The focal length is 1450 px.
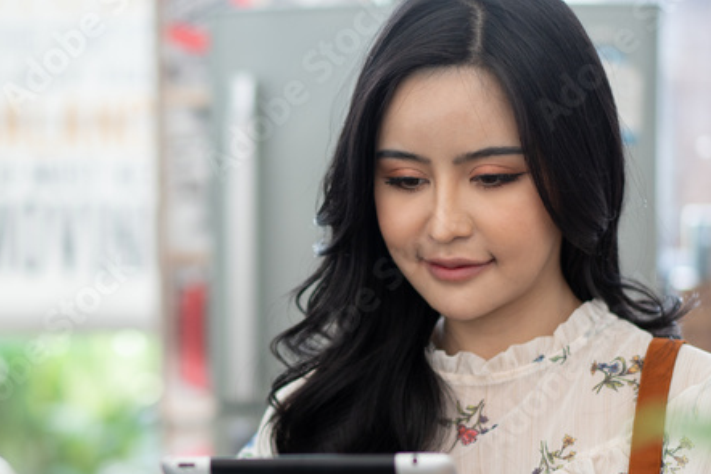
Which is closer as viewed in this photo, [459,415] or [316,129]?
[459,415]

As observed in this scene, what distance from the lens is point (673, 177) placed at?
4.76 meters

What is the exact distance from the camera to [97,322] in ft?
12.1

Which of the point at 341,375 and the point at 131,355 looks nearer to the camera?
the point at 341,375

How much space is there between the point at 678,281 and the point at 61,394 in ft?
5.65

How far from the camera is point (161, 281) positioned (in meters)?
3.26

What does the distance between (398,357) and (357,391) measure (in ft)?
0.16

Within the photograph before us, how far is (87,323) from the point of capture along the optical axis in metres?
3.66

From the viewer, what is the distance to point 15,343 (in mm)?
4054

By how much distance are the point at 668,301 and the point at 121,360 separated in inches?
115

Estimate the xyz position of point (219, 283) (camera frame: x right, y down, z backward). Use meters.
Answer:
(-0.25, 0.09, -2.71)

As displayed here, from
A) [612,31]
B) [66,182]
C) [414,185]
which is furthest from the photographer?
[66,182]

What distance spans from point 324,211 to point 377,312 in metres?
0.11

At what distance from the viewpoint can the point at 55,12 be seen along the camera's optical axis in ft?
12.1

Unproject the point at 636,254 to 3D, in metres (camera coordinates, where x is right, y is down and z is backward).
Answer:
(0.42, 0.03, -2.24)

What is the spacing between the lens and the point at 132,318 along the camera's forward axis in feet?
12.1

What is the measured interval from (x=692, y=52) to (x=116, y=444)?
2.25 metres

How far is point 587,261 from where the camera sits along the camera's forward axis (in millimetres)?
1325

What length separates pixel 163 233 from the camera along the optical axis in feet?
10.5

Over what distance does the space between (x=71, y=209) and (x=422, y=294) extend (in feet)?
8.42

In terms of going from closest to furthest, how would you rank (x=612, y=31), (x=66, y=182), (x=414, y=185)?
1. (x=414, y=185)
2. (x=612, y=31)
3. (x=66, y=182)

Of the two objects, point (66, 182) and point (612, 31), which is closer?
point (612, 31)

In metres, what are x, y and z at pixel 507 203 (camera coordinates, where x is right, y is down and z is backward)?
(0.12, -0.03, -1.19)
